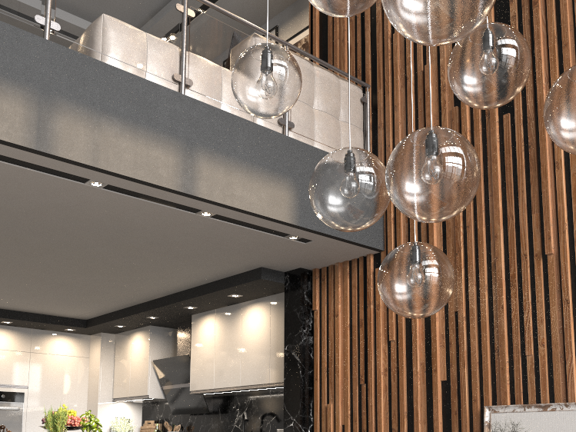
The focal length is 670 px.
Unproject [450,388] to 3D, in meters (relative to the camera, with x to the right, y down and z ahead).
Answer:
(1.08, 1.13, 4.35)

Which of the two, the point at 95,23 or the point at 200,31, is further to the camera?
the point at 200,31

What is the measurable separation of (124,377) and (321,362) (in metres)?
3.44

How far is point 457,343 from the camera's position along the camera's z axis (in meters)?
4.39

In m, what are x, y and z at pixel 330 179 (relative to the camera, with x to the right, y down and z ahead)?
(0.12, -0.10, 1.90)

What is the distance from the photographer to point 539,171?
14.0 ft

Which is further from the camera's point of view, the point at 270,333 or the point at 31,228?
the point at 270,333

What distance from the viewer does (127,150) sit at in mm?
3805

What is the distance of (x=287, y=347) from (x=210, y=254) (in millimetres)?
1014

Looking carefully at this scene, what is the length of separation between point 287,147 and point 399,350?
160cm

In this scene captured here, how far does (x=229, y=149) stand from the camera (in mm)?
4299

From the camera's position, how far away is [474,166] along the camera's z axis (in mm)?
1687

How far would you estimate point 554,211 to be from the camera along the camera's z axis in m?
4.11

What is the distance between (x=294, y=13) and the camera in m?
7.48

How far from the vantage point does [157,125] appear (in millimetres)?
3983

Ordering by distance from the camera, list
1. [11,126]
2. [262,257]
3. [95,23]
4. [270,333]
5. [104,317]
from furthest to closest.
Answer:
[104,317] > [270,333] > [262,257] > [95,23] > [11,126]

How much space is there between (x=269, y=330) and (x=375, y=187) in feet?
14.0

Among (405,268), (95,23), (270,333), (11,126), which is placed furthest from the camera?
(270,333)

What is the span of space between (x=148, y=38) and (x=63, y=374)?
5.14 metres

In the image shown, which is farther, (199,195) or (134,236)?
(134,236)

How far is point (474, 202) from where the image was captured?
4.58 meters

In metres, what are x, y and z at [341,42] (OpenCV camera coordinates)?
(0.45, -1.41, 5.97)

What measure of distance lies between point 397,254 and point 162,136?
89.3 inches
